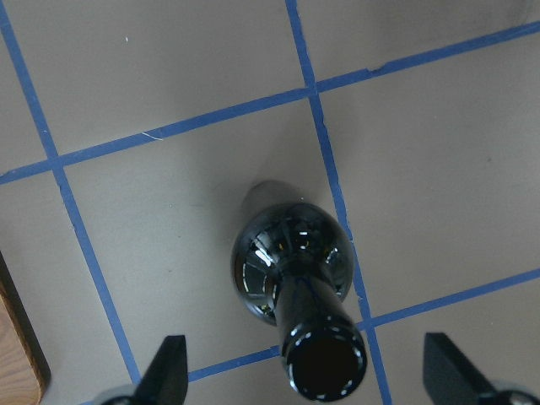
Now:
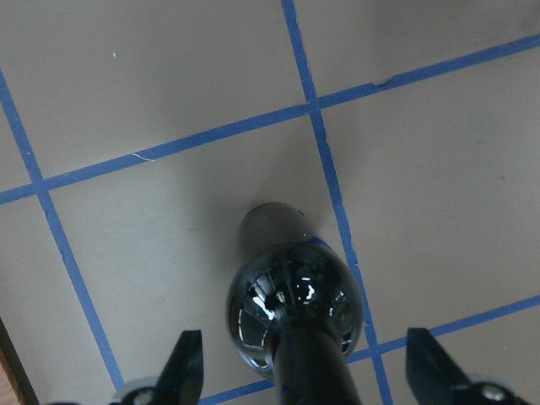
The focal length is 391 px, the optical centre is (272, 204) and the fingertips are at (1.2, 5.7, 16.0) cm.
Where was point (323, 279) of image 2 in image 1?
[319, 235]
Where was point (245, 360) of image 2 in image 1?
[251, 310]
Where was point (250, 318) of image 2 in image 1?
[253, 270]
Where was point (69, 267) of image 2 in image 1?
[81, 240]
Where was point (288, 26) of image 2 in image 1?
[289, 14]
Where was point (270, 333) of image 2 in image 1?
[269, 278]
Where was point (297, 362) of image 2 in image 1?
[294, 296]
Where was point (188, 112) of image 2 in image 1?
[195, 94]
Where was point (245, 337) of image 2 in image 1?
[249, 288]
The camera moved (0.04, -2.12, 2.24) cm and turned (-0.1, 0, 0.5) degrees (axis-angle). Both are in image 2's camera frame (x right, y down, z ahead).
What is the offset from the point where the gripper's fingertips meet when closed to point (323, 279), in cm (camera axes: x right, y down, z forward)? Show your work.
In image 1: (319, 235)
Lens distortion: small
With the camera's turn undone = (319, 235) rotated by (0.1, 0, -0.5) degrees = (319, 234)
Shift in y = 234 - 279 = -45 px
Pixels from centre = 234 - 204 = 30 px
Depth = (focal length * move down - pixels from centre * move ahead) / shift = (391 * (-2.12) - 30 * 2.24) / (-45) = (-828.92 - 67.2) / (-45) = -896.12 / (-45) = 19.9 cm
Right of the camera = (x - centre x) * depth / focal length = (323 - 272) * 19.9 / 391 = 2.6 cm
Down from the camera = (y - centre y) * depth / focal length = (279 - 204) * 19.9 / 391 = 3.8 cm
Offset = (right, down, depth) - fingertips = (2.6, 3.8, 19.9) - (1.2, 5.7, 16.0) = (1.4, -1.9, 3.9) cm
Between the fingers? no
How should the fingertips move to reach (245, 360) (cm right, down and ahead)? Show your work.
In image 1: (251, 310)
Lens distortion: small
With the camera's turn undone = (251, 310) rotated by (0.1, 0, -0.5) degrees = (252, 309)
Shift in y = 309 - 360 = -51 px
Pixels from centre = 309 - 204 = 105 px
Depth = (focal length * move down - pixels from centre * move ahead) / shift = (391 * (-2.12) - 105 * 2.24) / (-51) = (-828.92 - 235.2) / (-51) = -1064.12 / (-51) = 20.9 cm
Right of the camera = (x - centre x) * depth / focal length = (245 - 272) * 20.9 / 391 = -1.4 cm
Down from the camera = (y - centre y) * depth / focal length = (360 - 204) * 20.9 / 391 = 8.3 cm
Offset = (right, down, depth) - fingertips = (-1.4, 8.3, 20.9) - (1.2, 5.7, 16.0) = (-2.6, 2.6, 4.9) cm
Between the fingers? no
